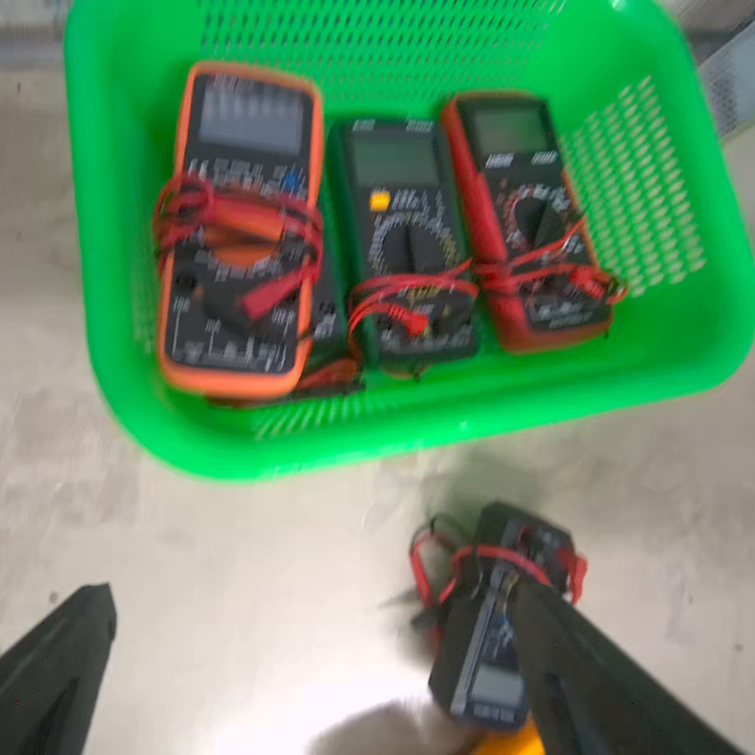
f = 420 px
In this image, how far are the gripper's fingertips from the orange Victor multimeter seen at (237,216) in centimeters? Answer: 17 cm.
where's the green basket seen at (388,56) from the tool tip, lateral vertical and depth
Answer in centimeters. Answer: 5 cm right, 13 cm up, 28 cm forward.
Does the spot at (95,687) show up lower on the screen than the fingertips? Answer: Yes.
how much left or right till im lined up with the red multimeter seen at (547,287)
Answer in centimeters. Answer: 15 cm right.
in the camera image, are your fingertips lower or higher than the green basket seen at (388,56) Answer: Lower.
